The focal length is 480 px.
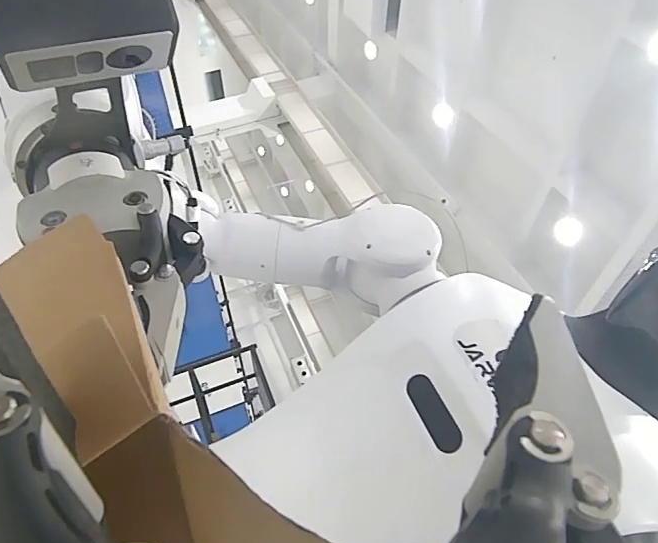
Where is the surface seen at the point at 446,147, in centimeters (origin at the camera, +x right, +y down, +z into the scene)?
(133.8, -141.9, 563.5)

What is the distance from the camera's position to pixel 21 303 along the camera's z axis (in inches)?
6.55

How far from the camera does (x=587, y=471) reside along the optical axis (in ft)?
0.272

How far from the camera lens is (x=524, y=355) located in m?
0.107

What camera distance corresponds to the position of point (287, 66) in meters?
7.422

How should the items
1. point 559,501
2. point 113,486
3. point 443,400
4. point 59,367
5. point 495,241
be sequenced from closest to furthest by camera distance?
point 559,501 < point 113,486 < point 59,367 < point 443,400 < point 495,241

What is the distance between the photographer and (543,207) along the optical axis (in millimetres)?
4917

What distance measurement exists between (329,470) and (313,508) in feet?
0.111

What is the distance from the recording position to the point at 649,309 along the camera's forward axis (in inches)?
19.17

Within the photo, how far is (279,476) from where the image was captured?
432 mm

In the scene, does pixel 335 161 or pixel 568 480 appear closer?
pixel 568 480

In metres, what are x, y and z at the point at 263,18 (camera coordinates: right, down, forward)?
(-1.033, -4.020, 7.497)

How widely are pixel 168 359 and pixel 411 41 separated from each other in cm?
606.5

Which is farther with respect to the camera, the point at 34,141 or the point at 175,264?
the point at 34,141

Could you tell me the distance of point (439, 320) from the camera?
1.470ft

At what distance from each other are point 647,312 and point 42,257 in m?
0.526

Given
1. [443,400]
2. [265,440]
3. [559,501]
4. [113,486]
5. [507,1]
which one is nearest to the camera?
[559,501]

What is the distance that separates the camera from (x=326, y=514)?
399mm

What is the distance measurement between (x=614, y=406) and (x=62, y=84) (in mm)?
455

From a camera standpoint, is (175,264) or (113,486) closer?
(113,486)

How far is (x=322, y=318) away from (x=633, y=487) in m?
5.389

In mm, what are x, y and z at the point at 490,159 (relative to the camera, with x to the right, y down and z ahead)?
(1706, -1187, 5253)

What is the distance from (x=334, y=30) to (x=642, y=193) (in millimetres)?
4241
